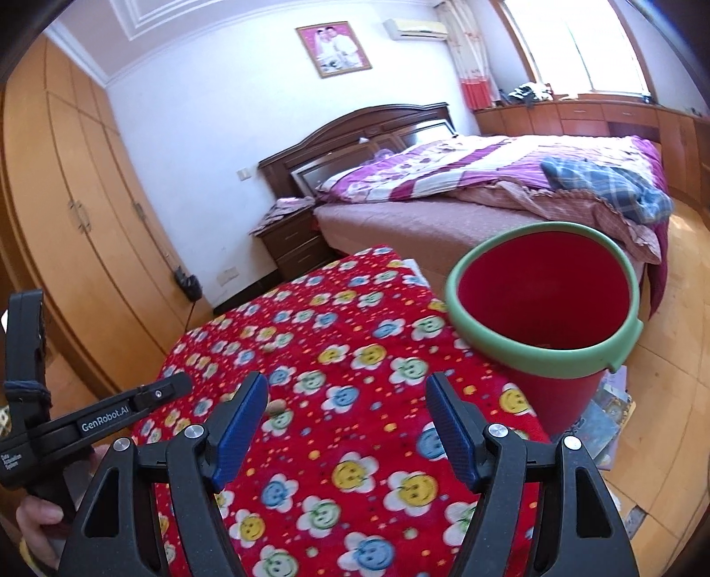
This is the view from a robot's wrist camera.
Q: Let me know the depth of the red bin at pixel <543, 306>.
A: 14.1 inches
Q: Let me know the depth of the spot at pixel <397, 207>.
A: 44.7 inches
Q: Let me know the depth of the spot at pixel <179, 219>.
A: 69.5 inches
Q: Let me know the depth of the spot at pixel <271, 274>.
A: 87.3 inches
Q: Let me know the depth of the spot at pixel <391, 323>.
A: 12.9 inches
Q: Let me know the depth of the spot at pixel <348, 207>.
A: 60.8 inches
